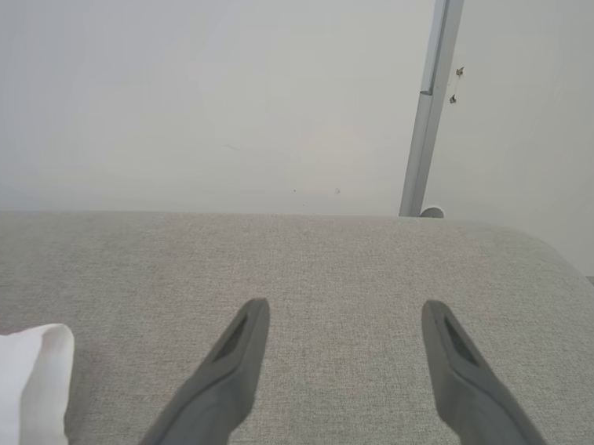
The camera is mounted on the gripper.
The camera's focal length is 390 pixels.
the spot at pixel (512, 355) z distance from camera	251 millimeters
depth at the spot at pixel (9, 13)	451 millimeters
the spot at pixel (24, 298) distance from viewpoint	291 millimeters
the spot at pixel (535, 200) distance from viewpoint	664 millimeters
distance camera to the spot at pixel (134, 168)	549 millimeters
